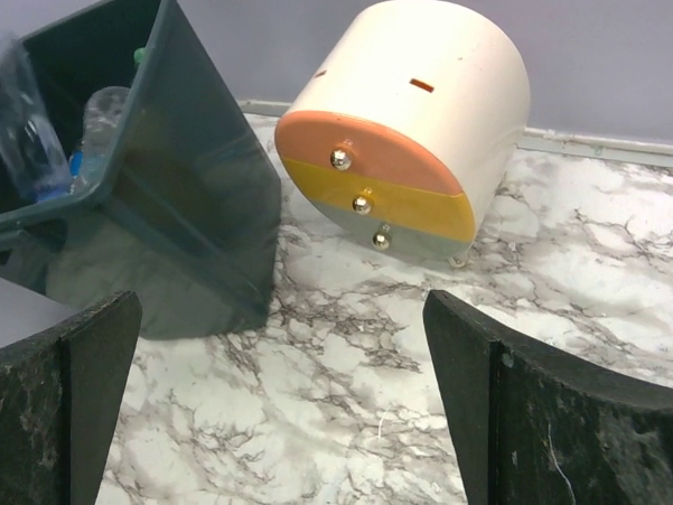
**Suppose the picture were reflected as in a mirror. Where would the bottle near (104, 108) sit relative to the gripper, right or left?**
Right

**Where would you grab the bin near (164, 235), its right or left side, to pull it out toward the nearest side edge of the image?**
Left

